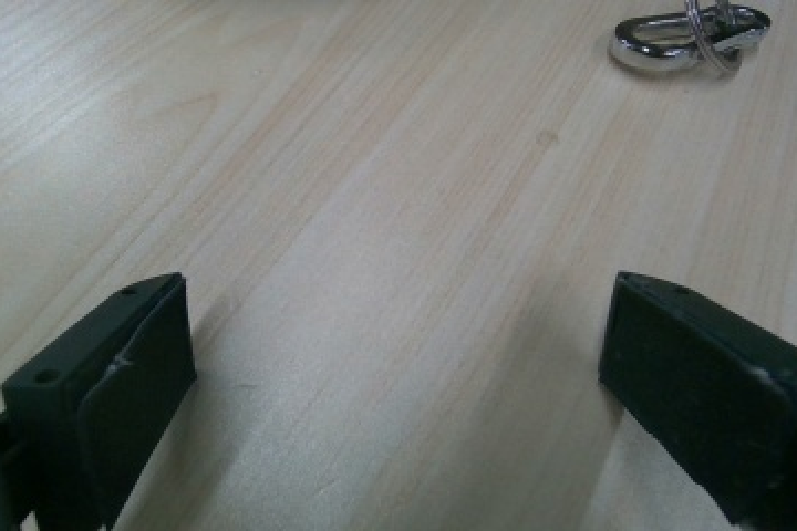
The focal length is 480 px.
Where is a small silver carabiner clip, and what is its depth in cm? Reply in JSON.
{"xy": [665, 43], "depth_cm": 13.8}
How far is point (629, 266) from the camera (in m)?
0.112
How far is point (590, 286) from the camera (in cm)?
10.9
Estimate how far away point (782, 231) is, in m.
0.115
